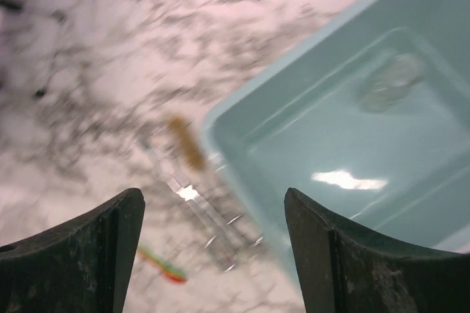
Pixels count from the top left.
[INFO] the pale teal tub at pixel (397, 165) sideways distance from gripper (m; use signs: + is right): 0.229
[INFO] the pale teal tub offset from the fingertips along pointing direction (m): 0.142
